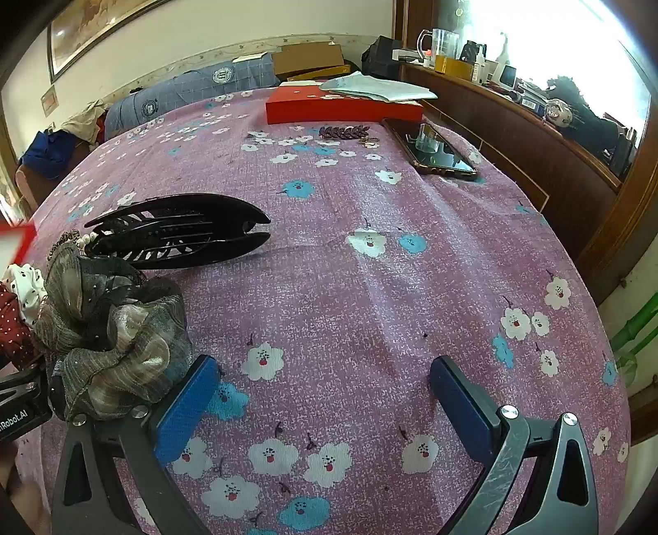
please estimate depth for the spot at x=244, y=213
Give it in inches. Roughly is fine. Estimated at 5 in.
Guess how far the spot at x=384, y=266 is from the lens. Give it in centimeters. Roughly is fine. Looks like 15 cm.
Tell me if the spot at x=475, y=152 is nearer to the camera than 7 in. no
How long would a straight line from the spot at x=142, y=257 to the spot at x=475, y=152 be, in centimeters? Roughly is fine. About 34 cm, straight-line.
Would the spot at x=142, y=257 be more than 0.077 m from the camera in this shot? yes
